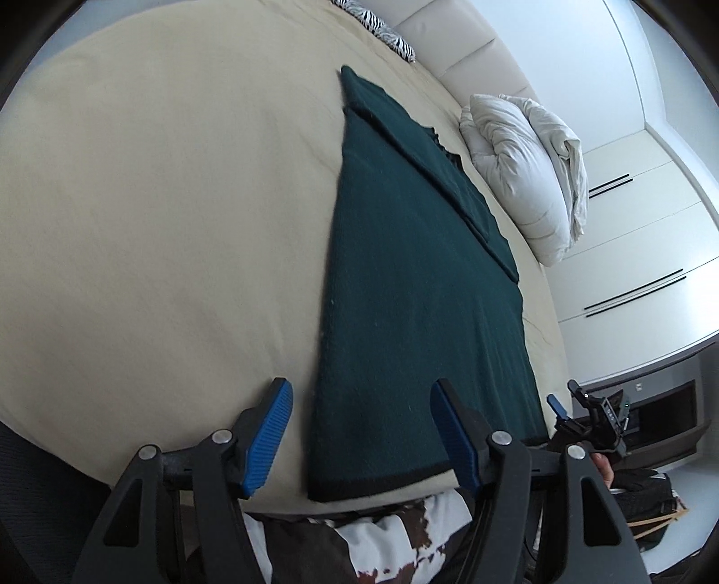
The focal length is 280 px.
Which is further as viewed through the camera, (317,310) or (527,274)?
(527,274)

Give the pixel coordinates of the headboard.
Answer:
[468,59]

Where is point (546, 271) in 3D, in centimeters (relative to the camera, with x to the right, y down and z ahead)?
(146.6, -30.8, 178.9)

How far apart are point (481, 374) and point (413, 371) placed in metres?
0.12

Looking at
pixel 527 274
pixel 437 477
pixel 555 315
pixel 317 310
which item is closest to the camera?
pixel 317 310

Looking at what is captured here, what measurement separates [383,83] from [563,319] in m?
1.96

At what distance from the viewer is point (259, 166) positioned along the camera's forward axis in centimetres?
14.8

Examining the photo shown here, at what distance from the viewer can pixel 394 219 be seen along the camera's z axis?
23.1cm

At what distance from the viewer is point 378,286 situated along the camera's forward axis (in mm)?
189

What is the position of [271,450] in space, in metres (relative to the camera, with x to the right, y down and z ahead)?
(-0.032, 0.050, 0.086)

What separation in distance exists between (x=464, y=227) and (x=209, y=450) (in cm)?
40.9

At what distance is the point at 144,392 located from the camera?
7.7cm

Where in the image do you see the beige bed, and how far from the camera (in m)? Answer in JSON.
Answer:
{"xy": [157, 202], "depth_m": 0.099}

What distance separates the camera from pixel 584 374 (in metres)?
1.41

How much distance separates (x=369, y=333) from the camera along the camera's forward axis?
0.552ft

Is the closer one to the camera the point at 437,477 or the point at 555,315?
the point at 437,477

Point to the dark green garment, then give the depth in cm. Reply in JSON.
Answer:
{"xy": [418, 279], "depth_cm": 22.9}

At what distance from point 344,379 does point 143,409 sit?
101mm

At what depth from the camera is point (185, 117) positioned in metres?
0.12

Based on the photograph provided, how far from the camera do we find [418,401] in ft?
0.59
